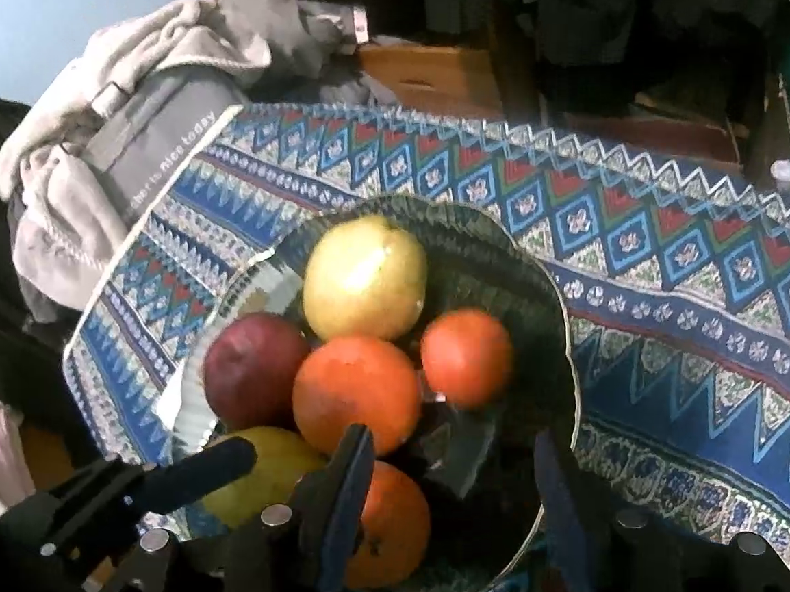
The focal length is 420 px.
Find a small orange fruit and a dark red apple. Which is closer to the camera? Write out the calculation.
Small orange fruit: at (467, 353), depth: about 18.8 cm
Dark red apple: at (250, 368), depth: about 21.2 cm
Comparison: 18.8 < 21.2
Answer: small orange fruit
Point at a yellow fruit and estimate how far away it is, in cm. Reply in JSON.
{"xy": [284, 458], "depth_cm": 19.2}
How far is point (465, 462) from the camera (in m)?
0.208
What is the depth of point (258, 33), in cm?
46.9
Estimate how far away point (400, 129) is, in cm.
30.7
